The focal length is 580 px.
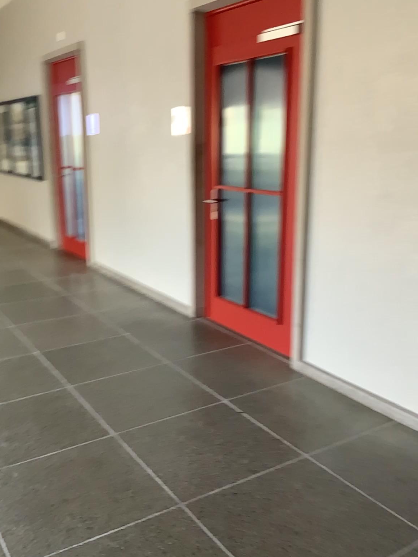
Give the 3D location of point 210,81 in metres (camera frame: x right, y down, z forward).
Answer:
(0.01, -1.48, 4.32)

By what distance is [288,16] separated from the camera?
11.6ft

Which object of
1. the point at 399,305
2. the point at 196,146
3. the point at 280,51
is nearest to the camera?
the point at 399,305

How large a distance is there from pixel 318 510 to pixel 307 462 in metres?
0.35

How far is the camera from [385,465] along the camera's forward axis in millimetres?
2681

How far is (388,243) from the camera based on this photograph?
304 centimetres

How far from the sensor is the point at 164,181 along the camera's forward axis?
16.2ft

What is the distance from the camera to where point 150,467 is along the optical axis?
264 cm

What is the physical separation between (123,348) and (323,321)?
1.43 metres

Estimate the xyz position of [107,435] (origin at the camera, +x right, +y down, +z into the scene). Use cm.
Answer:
(-51, 79, 292)

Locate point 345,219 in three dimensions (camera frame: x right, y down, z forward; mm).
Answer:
(772, -337, 3288)

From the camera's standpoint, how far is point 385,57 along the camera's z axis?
2899mm

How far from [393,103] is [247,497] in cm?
200

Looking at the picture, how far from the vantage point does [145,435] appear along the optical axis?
293 cm

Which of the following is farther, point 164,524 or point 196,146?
point 196,146

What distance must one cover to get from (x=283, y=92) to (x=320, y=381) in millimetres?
1815

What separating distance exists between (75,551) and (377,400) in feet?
6.02

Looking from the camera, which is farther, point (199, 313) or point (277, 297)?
point (199, 313)

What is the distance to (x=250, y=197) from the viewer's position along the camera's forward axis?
13.8ft

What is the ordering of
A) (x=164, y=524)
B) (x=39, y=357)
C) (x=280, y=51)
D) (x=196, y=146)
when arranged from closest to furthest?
1. (x=164, y=524)
2. (x=280, y=51)
3. (x=39, y=357)
4. (x=196, y=146)

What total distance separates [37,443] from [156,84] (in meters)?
3.22

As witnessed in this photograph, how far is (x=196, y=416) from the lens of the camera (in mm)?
3133

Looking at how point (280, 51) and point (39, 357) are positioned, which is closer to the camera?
point (280, 51)
